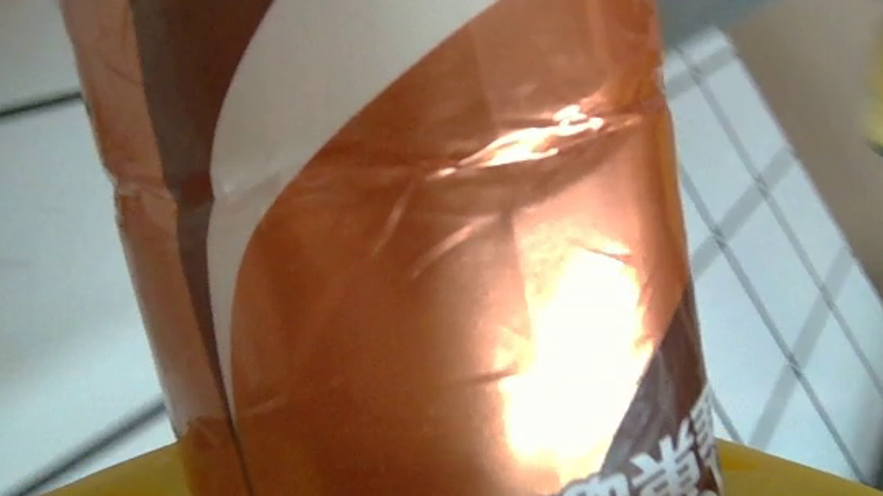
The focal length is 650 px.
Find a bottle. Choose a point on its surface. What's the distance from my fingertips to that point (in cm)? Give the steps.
Where the fingertips would meet: pixel (465, 462), depth ≈ 9.4 cm
Bottle: pixel (369, 54), depth ≈ 4.7 cm
Ahead = object depth - fingertip depth = 4.7 - 9.4 = -4.7 cm
Right of the fingertips ≈ -0.8 cm
Down from the fingertips ≈ -4.7 cm
Total distance = √(ahead² + right² + down²) = √((-4.7)² + (-0.8)² + (-4.7)²) = 6.7 cm
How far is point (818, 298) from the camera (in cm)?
48.9
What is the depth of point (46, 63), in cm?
20.6
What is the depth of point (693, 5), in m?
0.32
